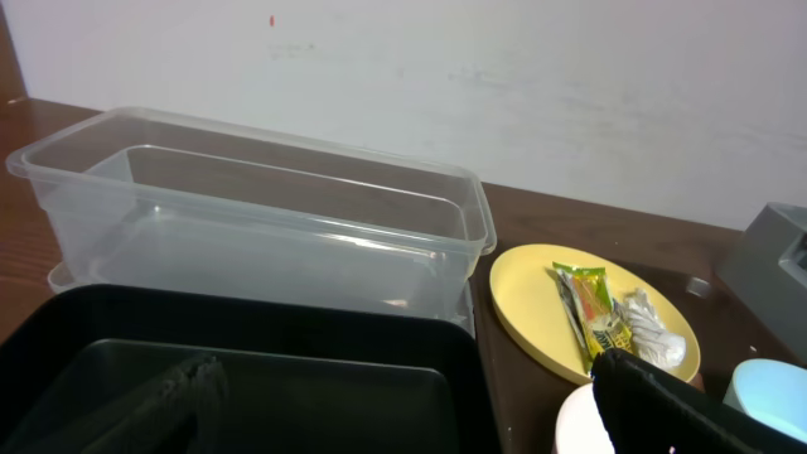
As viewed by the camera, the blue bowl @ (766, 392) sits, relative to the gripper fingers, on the right.
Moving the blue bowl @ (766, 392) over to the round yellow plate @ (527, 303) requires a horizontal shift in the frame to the left.
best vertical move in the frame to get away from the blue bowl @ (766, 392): up
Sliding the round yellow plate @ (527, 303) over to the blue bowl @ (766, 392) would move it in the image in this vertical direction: down.
